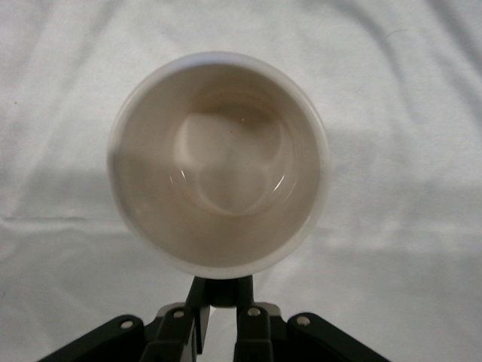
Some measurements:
<question>Find the true width of the cup @ x=218, y=157.</question>
<answer>That'd be about 9.8 centimetres.</answer>
<question>The cloth @ x=388, y=71 and the cup @ x=218, y=157: which of them is farther from the lens?</question>
<answer>The cloth is further.</answer>
